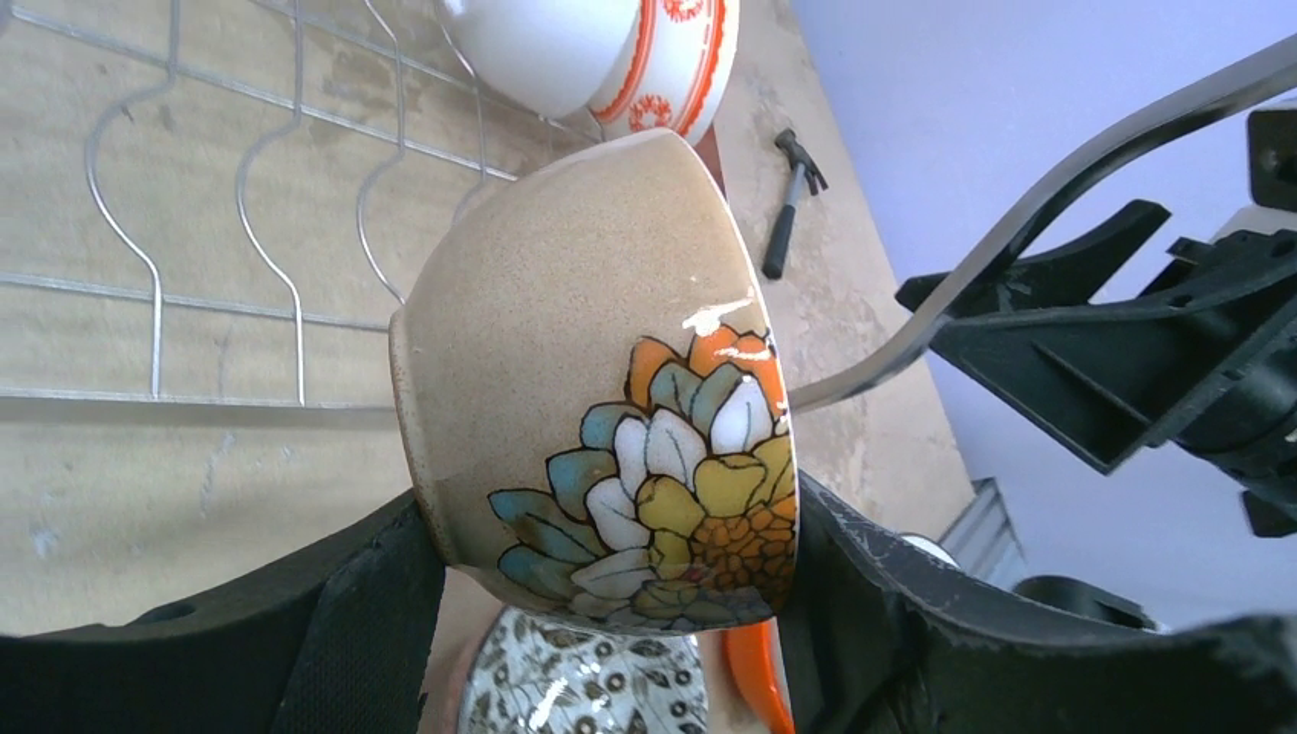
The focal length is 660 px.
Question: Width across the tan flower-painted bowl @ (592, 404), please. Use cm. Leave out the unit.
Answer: 6.2

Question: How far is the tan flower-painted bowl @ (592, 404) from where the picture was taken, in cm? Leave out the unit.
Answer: 10.1

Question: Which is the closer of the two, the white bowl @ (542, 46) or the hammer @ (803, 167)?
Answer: white bowl

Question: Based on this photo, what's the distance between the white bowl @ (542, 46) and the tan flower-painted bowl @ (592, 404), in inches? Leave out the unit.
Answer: 8.7

